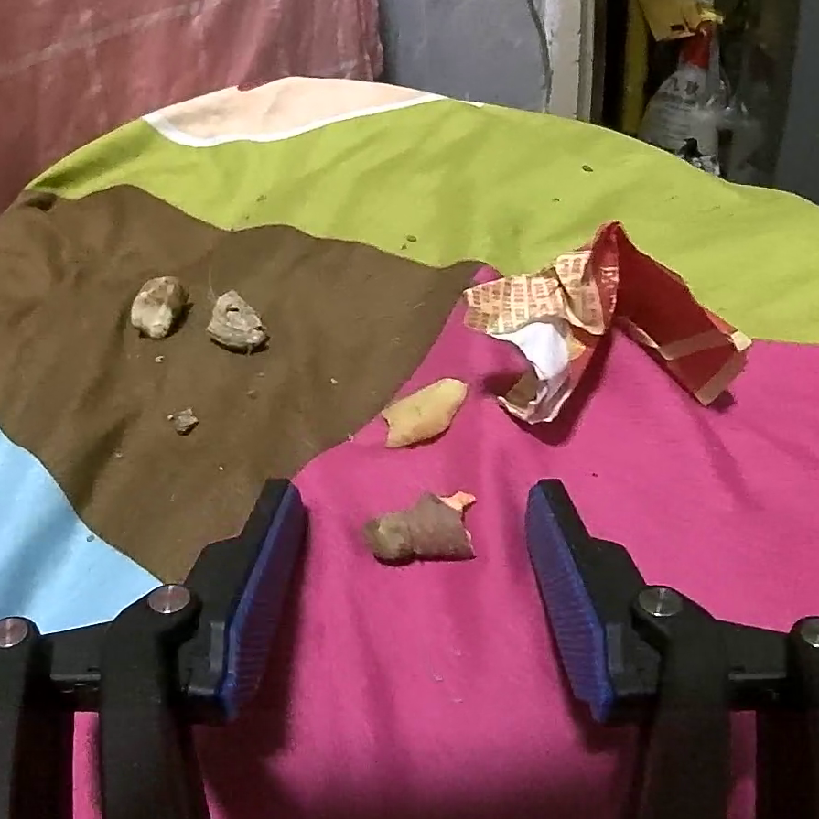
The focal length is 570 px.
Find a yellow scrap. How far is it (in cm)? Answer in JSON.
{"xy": [426, 413], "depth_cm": 14.2}
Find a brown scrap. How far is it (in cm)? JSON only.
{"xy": [417, 533], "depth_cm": 11.2}
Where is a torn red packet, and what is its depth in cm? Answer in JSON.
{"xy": [605, 314], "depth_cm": 13.8}
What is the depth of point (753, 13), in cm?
95.0
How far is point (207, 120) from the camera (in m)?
0.319
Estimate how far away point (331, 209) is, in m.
0.250
